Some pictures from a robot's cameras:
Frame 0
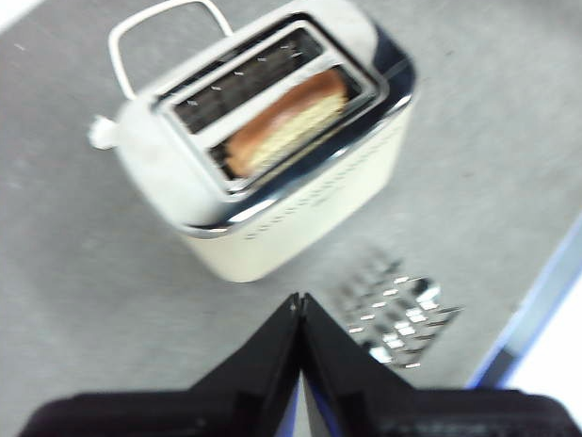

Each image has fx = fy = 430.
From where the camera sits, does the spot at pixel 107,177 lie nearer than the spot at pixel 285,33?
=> No.
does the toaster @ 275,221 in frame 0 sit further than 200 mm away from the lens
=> Yes.
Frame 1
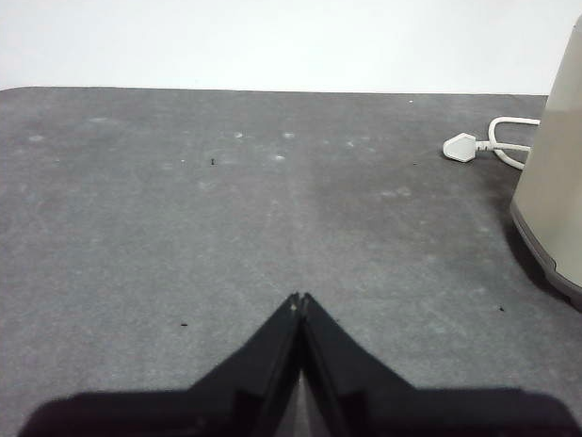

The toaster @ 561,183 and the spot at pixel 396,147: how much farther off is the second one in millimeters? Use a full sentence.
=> The additional distance from the camera to the spot at pixel 396,147, beyond the toaster @ 561,183, is 246 mm.
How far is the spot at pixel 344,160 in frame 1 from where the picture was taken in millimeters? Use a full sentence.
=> The depth at the spot at pixel 344,160 in frame 1 is 504 mm.
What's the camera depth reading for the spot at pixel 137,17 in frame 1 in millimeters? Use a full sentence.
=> The distance from the camera to the spot at pixel 137,17 in frame 1 comes out to 655 mm.
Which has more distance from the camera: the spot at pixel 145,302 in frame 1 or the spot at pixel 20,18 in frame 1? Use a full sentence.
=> Of the spot at pixel 20,18 in frame 1 and the spot at pixel 145,302 in frame 1, the more distant from the viewpoint is the spot at pixel 20,18 in frame 1.
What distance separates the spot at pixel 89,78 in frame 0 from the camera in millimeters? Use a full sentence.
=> Along the camera's viewing axis, the spot at pixel 89,78 in frame 0 is 607 mm out.
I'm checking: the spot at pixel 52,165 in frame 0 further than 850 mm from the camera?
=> No.
